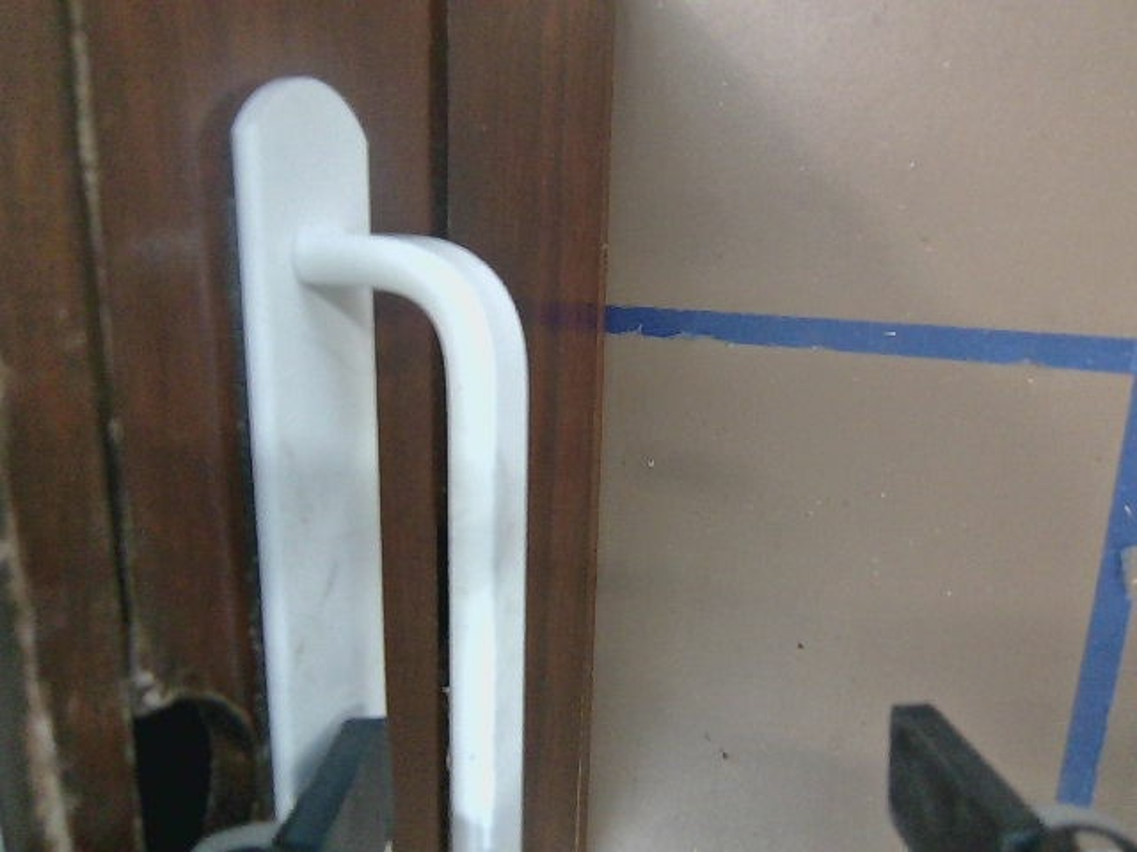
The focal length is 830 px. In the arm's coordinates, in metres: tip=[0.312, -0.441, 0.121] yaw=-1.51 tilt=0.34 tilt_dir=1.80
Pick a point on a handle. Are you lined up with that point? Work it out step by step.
Handle: at (313, 265)
Spot straight below the gripper: (732, 543)
Offset right in the image ≈ -0.034 m
Offset up in the image ≈ 0.088 m
Image right, in the arm's axes = (cos(yaw), sin(yaw)) = (cos(-1.51), sin(-1.51)) = (0.061, -0.998)
Image up, in the arm's axes = (-sin(yaw), cos(yaw)) = (0.998, 0.061)
Move = offset right × image right + offset up × image up = -0.034 × (0.061, -0.998) + 0.088 × (0.998, 0.061) = (0.086, 0.039) m
Target = tip + move = (0.312, -0.441) + (0.086, 0.039) = (0.398, -0.402) m
Distance to move = √(0.086² + 0.039²) = 0.094 m
Lined up (within 0.02 m)? 0.094 ≥ 0.02, so no
